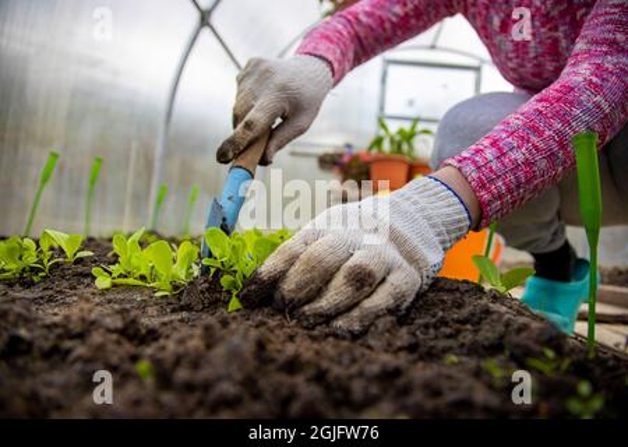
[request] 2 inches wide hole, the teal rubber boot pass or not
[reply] No
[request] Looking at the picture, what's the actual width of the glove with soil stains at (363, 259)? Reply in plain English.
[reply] For the glove with soil stains at (363, 259), the width is 3.6 inches.
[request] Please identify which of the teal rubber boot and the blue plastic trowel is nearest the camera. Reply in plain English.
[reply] Out of the teal rubber boot and the blue plastic trowel, closest to the camera is the blue plastic trowel.
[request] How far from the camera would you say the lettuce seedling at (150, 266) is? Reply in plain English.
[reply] The distance from the camera to the lettuce seedling at (150, 266) is 20.4 inches.
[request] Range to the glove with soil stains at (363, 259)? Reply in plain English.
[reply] The glove with soil stains at (363, 259) is at a depth of 16.2 inches.
